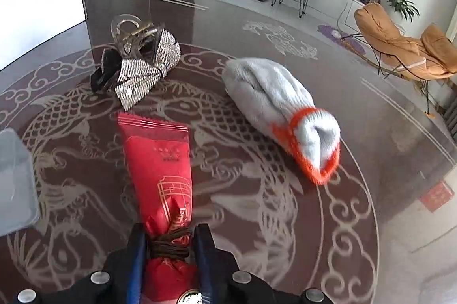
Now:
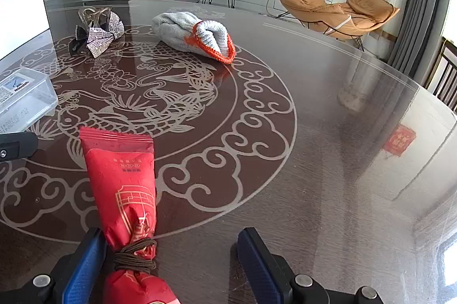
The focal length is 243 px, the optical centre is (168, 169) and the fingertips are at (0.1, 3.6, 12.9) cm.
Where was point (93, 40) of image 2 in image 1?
[127, 79]
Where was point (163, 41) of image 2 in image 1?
[235, 103]
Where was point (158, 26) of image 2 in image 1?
[234, 82]
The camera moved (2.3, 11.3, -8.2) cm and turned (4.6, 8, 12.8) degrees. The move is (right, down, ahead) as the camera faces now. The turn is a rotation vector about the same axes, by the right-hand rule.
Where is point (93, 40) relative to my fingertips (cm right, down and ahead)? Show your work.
Match in image 1: (127, 79)
Lens distortion: too large to triangulate
Estimated depth ≈ 24.7 cm
Right of the camera ≈ -8.8 cm
Down from the camera ≈ -15.2 cm
Offset = (right, down, depth) - fingertips = (-8.8, -15.2, 24.7) - (0.1, 3.6, 12.9) = (-8.9, -18.8, 11.8) cm
Is that point where the fingertips would close? no
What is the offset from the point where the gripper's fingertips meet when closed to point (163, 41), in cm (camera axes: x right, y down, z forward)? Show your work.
Match in image 1: (235, 103)
Lens distortion: too large to triangulate
Estimated depth ≈ 26.4 cm
Right of the camera ≈ -0.6 cm
Down from the camera ≈ -15.5 cm
Offset = (right, down, depth) - fingertips = (-0.6, -15.5, 26.4) - (0.1, 3.6, 12.9) = (-0.7, -19.1, 13.5) cm
Is that point where the fingertips would close? no
